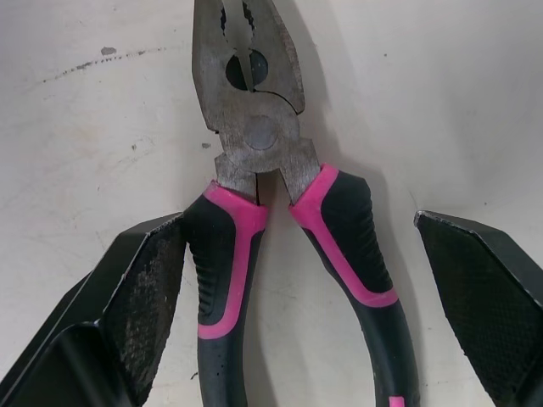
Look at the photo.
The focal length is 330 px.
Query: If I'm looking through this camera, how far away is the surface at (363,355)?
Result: Roughly 11.2 centimeters from the viewpoint.
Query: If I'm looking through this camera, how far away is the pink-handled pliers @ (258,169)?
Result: Roughly 8.9 centimeters from the viewpoint.
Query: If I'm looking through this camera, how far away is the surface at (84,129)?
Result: Roughly 9.9 centimeters from the viewpoint.
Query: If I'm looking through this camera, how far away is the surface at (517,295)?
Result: Roughly 6.1 centimeters from the viewpoint.
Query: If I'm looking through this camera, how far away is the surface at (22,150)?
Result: Roughly 9.8 centimeters from the viewpoint.
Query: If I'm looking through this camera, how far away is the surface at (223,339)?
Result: Roughly 9.1 centimeters from the viewpoint.
